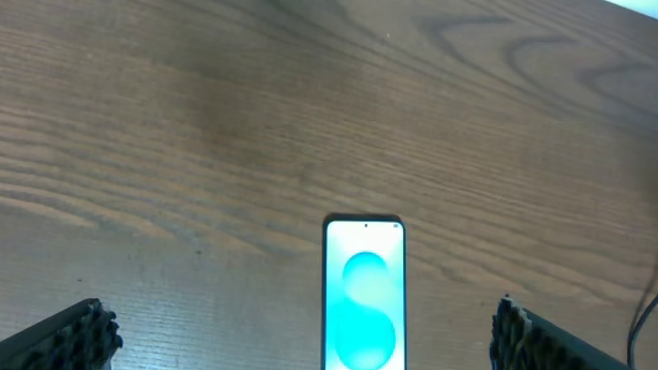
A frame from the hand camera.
Question: I need to line up with the phone. How far sideways? Use a full sentence.
Answer: The lateral shift required before the jaws line up with the phone is 4.8 cm right.

Question: Going 40 cm along the direction the fingers point: short of the phone still? Answer yes or no.
Answer: No.

